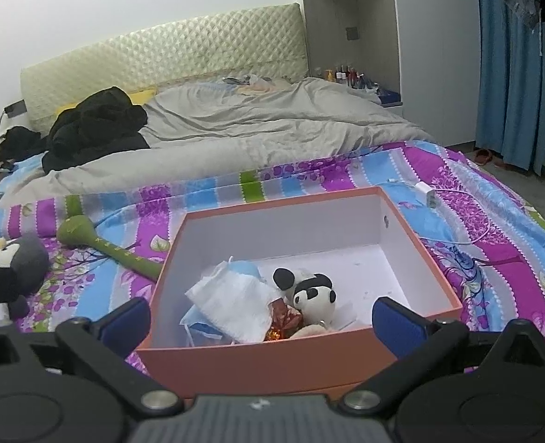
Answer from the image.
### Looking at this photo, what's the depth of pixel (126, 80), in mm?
1832 mm.

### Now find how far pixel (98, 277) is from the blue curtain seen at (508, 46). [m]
2.489 m.

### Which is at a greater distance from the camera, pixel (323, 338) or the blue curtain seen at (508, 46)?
The blue curtain seen at (508, 46).

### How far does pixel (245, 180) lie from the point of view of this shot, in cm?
84.2 cm.

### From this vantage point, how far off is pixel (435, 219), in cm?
63.4 cm.

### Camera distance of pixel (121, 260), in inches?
25.4 in.

